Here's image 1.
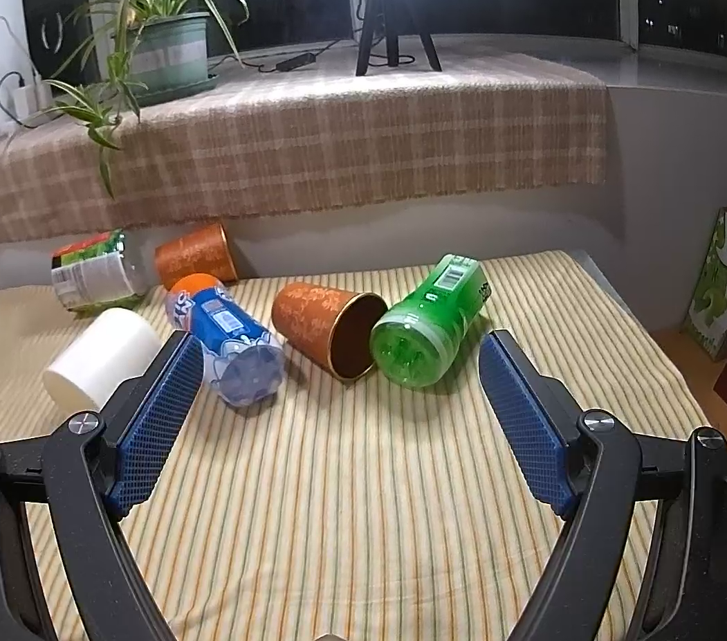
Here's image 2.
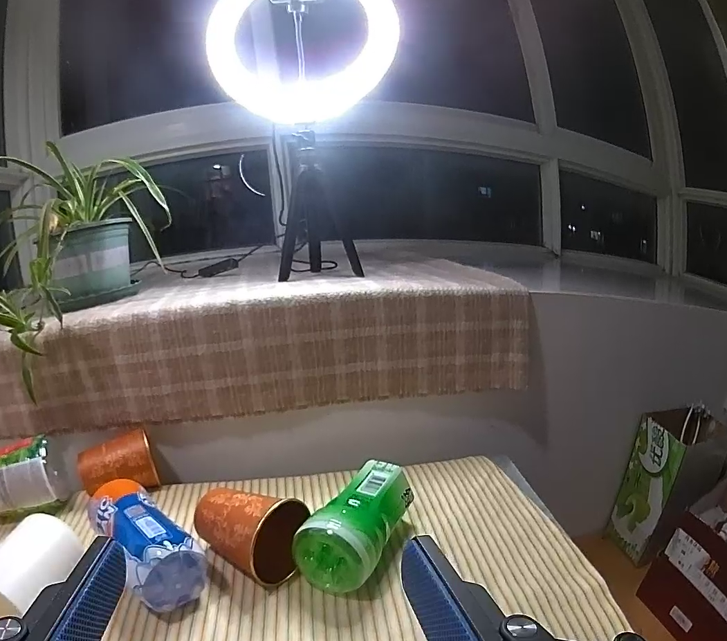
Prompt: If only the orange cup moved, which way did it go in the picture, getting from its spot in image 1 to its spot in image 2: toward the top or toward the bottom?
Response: toward the bottom

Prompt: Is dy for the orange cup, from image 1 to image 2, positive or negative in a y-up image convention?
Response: negative

